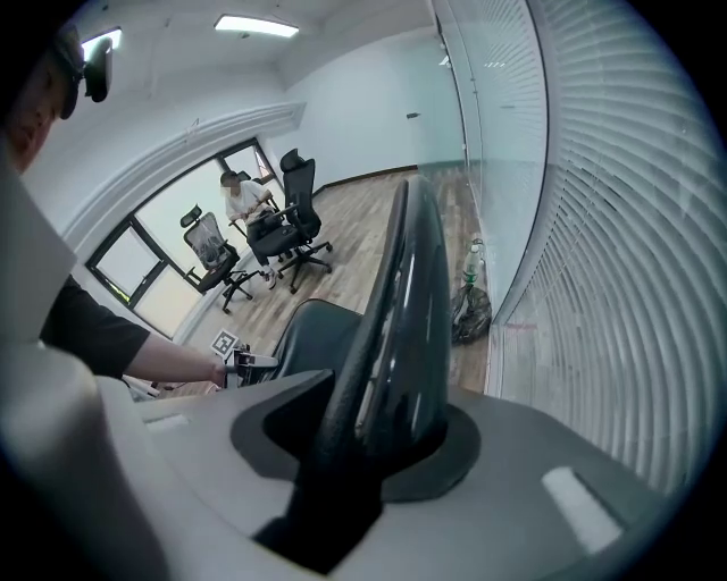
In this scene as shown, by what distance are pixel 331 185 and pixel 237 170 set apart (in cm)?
214.2

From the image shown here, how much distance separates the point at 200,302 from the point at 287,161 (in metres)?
2.516

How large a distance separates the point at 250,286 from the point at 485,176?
2742 millimetres

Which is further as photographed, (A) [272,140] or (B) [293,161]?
(A) [272,140]

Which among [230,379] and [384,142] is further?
[384,142]

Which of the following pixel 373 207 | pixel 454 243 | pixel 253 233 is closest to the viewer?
pixel 454 243

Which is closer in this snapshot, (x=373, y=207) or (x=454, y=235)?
(x=454, y=235)

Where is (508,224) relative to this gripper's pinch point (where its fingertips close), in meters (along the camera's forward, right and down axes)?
(0.515, 0.692, -0.356)

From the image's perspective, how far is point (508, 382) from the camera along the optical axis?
0.556 m

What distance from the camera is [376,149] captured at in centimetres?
284.8

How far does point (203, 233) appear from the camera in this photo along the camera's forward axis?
165.3 cm

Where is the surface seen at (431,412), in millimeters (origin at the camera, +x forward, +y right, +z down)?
(61, 30, 52)

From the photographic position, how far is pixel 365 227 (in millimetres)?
1987

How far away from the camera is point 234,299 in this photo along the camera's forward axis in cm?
201.6

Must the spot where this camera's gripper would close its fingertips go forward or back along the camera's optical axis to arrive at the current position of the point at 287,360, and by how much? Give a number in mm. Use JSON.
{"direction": "forward", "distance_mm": 294}

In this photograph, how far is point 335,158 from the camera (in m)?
3.243

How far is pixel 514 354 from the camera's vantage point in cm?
59.0

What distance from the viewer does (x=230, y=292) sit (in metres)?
1.876

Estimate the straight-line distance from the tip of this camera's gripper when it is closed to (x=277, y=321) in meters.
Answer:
1.524

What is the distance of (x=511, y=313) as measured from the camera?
0.650m

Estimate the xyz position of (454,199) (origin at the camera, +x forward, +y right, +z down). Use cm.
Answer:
(180.0, 115.7, -110.4)

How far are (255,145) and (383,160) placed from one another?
2694 mm

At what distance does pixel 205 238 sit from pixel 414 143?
366.8 cm

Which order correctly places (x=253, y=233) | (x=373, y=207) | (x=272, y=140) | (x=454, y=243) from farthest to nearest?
1. (x=272, y=140)
2. (x=373, y=207)
3. (x=253, y=233)
4. (x=454, y=243)

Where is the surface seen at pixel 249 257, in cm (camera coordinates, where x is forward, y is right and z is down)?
(273.8, -196.7, -58.3)

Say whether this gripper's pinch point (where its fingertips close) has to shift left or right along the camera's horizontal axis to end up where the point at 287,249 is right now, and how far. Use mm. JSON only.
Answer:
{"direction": "left", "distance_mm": 593}

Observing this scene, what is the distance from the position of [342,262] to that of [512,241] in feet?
4.478
